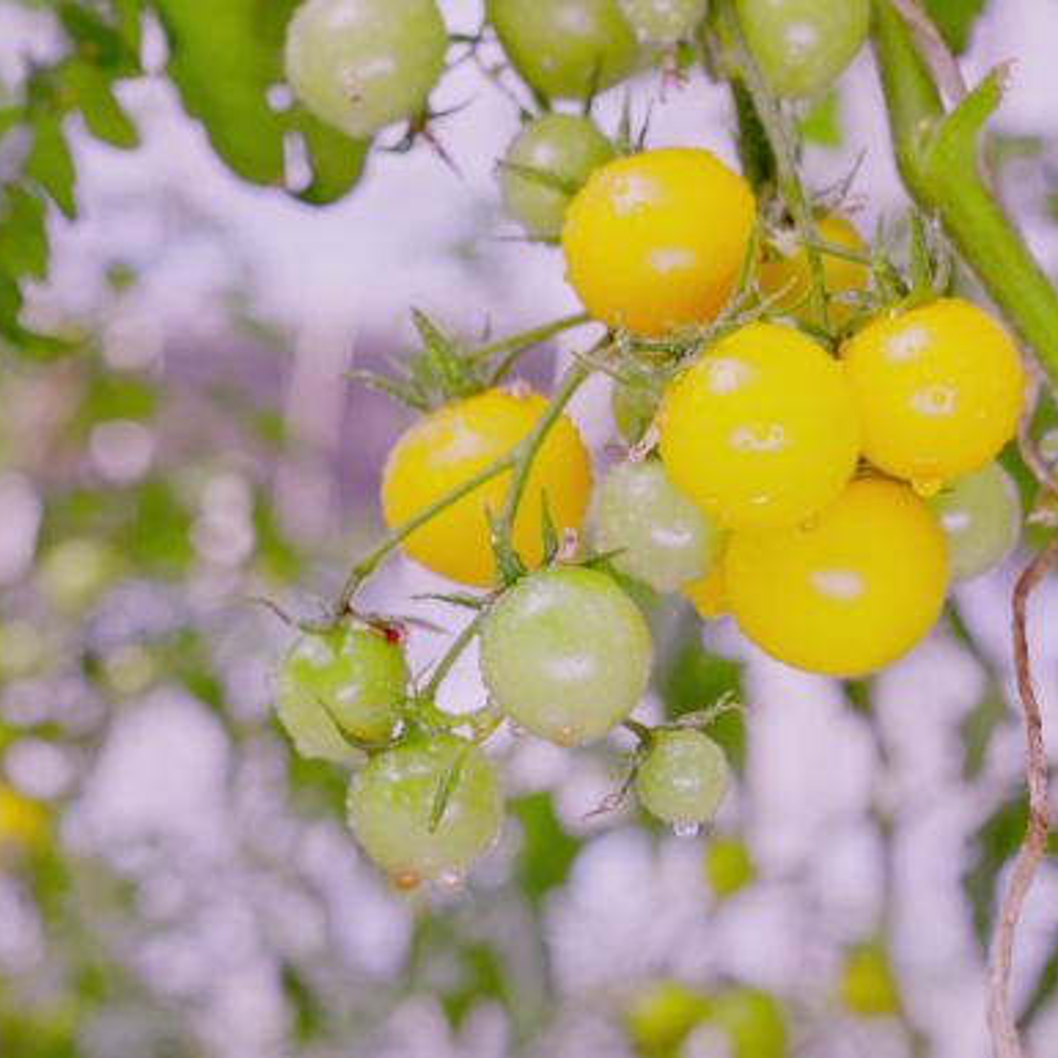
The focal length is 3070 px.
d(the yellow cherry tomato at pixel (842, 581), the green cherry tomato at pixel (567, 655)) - 4 cm
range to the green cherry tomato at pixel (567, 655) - 35 cm
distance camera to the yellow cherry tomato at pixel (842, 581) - 37 cm
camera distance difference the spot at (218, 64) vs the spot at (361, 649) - 8 cm
